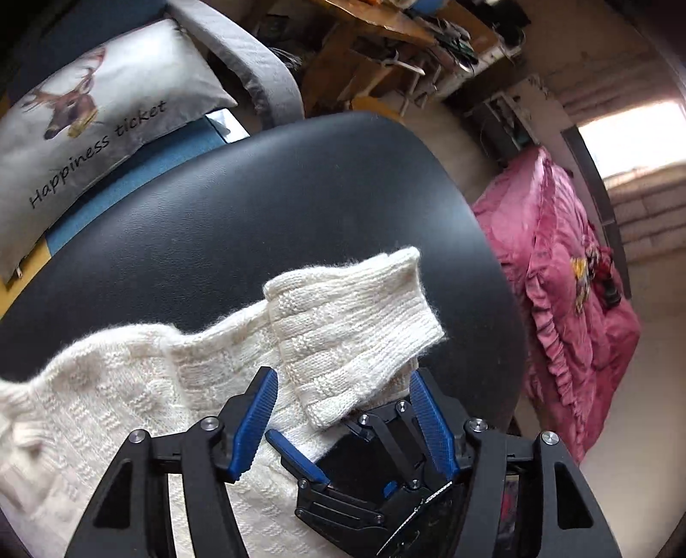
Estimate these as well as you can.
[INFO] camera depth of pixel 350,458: 20.9 cm.
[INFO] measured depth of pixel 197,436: 6.7 cm.
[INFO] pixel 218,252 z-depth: 18.7 cm.
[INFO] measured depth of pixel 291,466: 16.6 cm.
